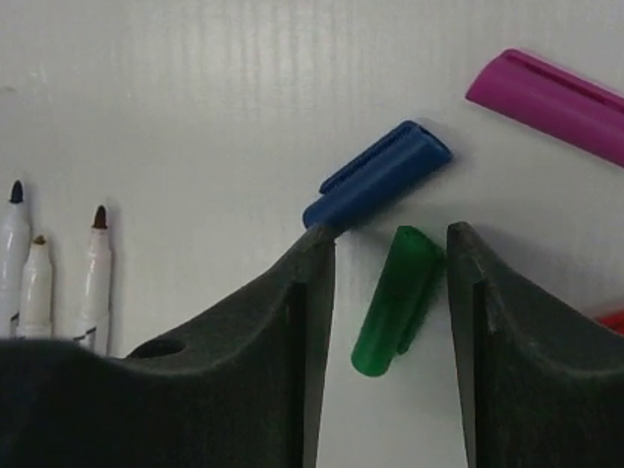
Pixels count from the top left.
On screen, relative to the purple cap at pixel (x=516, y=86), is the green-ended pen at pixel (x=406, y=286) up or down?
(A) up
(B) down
(B) down
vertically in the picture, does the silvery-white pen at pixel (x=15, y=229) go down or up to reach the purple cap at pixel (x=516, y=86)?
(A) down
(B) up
(B) up
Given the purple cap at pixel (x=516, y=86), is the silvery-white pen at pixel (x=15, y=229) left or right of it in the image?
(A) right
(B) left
(B) left
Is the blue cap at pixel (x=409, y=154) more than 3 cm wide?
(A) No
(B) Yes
(A) No
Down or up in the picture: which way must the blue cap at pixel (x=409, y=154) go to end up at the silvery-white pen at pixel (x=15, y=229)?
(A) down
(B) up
(A) down
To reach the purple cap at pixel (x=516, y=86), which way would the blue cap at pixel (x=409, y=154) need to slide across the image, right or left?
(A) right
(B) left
(A) right
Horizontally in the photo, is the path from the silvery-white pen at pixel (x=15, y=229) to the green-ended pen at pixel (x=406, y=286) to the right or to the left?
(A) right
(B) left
(A) right
